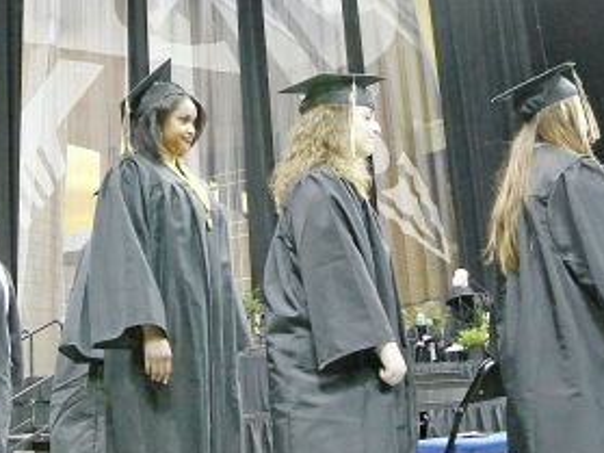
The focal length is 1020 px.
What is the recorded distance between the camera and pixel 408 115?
13.3m

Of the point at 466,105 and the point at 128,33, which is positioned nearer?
the point at 128,33

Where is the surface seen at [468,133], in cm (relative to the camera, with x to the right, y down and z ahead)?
(222, -126, 1389)

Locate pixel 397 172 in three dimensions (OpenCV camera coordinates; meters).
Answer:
(1.18, -0.69, 12.88)

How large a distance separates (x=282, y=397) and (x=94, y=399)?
1301 mm

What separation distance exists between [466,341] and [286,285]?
7.74m

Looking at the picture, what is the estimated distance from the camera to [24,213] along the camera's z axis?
9.81m

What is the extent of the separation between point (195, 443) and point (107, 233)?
0.66m

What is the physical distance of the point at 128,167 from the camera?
124 inches

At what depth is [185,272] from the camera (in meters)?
3.09

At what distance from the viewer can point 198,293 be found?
3.11 m

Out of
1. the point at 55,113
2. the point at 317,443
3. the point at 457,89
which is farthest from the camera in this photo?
the point at 457,89

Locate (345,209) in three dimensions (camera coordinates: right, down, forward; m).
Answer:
(0.11, -0.05, 2.73)

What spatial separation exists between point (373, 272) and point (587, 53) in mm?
13933

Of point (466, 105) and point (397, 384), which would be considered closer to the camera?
point (397, 384)

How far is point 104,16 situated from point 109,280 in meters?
8.42

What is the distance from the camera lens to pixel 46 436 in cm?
803

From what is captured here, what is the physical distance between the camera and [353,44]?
12.7 metres

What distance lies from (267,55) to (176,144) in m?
8.94

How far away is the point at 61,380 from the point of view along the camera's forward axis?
13.5 ft

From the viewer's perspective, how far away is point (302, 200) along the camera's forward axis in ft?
9.12

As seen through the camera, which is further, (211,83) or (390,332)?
(211,83)

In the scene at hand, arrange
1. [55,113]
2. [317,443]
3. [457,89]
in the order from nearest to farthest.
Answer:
[317,443]
[55,113]
[457,89]
